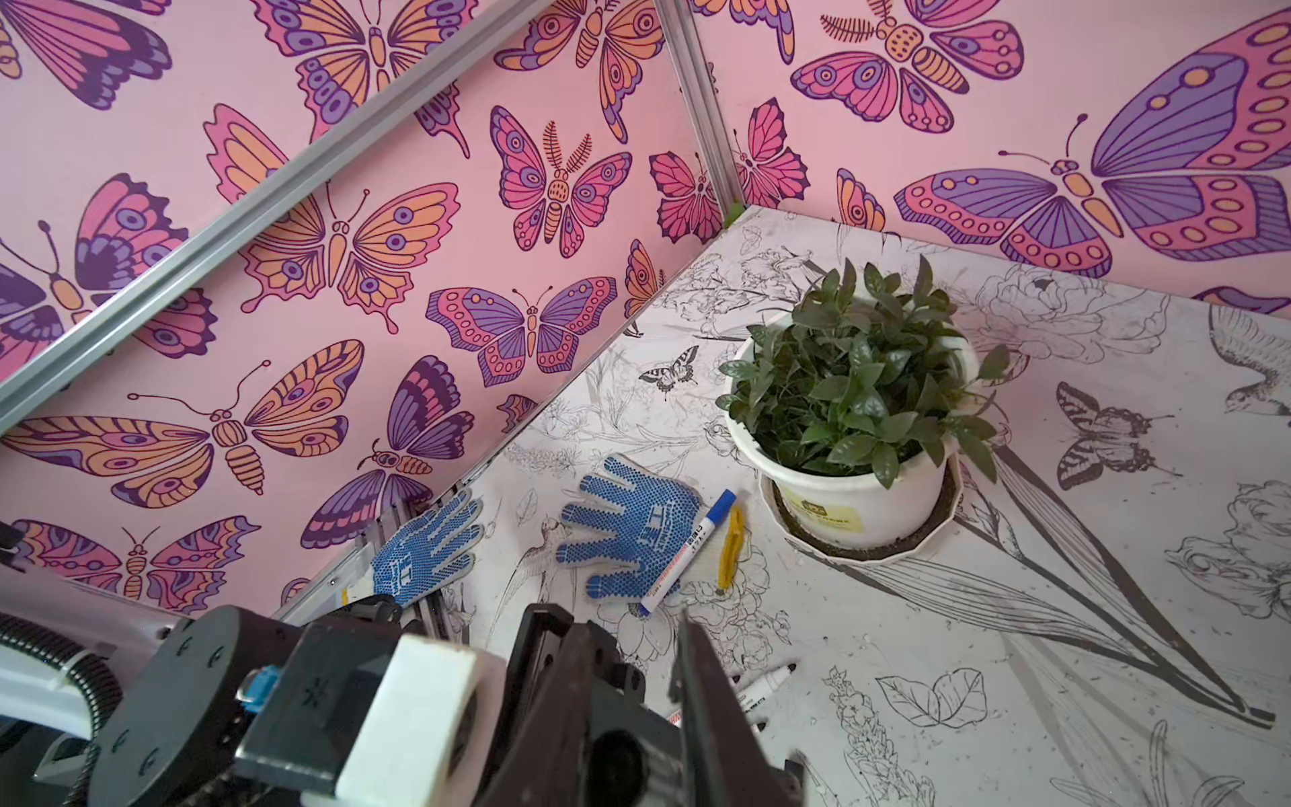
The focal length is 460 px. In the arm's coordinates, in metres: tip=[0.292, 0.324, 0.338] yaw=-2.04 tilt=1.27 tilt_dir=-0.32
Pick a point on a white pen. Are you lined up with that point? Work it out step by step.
White pen: pixel (715, 516)
Where the gripper would land if it went straight down: (840, 797)
Error right in the image ≈ -0.051 m
Error up in the image ≈ 0.198 m
Image right, in the arm's axes = (cos(yaw), sin(yaw)) = (cos(-2.04), sin(-2.04)) = (-0.452, -0.892)
Image up, in the arm's axes = (-sin(yaw), cos(yaw)) = (0.892, -0.452)
Move = error right × image right + error up × image up = -0.051 × (-0.452, -0.892) + 0.198 × (0.892, -0.452) = (0.200, -0.044) m
Goal = tip + move = (0.292, 0.324) + (0.200, -0.044) = (0.492, 0.280) m
Distance to move = √(0.200² + (-0.044)²) = 0.205 m
Lined up (within 0.02 m)? 0.205 ≥ 0.02, so no
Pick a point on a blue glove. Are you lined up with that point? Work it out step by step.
Blue glove: pixel (643, 508)
Where the gripper would land if it went straight down: (840, 797)
Error right in the image ≈ -0.134 m
Error up in the image ≈ 0.235 m
Image right, in the arm's axes = (cos(yaw), sin(yaw)) = (cos(-2.04), sin(-2.04)) = (-0.452, -0.892)
Image up, in the arm's axes = (-sin(yaw), cos(yaw)) = (0.892, -0.452)
Move = error right × image right + error up × image up = -0.134 × (-0.452, -0.892) + 0.235 × (0.892, -0.452) = (0.270, 0.013) m
Goal = tip + move = (0.292, 0.324) + (0.270, 0.013) = (0.562, 0.337) m
Distance to move = √(0.270² + 0.013²) = 0.270 m
Lined up (within 0.02 m)? 0.270 ≥ 0.02, so no
